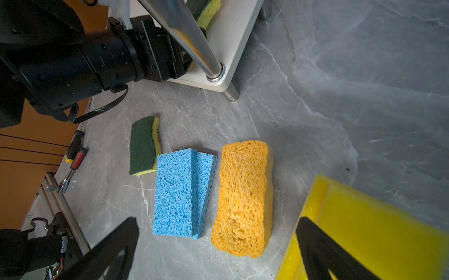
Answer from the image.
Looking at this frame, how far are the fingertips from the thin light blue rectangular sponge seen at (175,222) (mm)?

172 mm

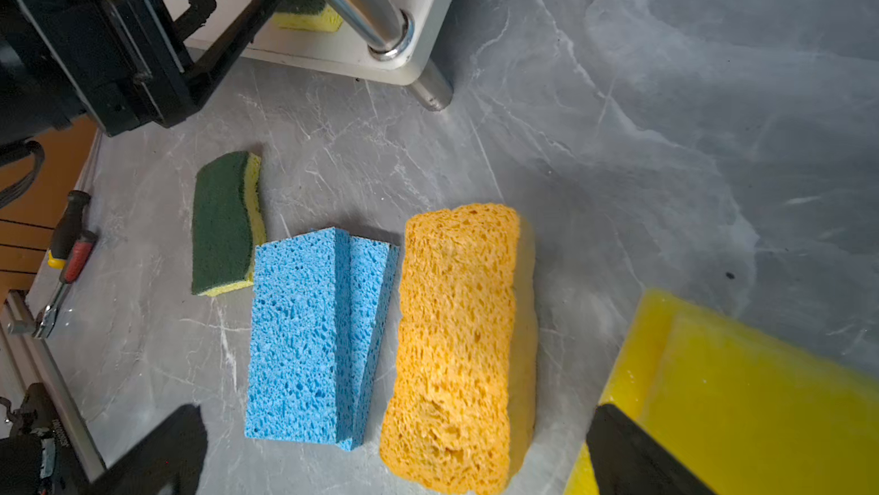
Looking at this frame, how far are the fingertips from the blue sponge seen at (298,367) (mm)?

167 mm

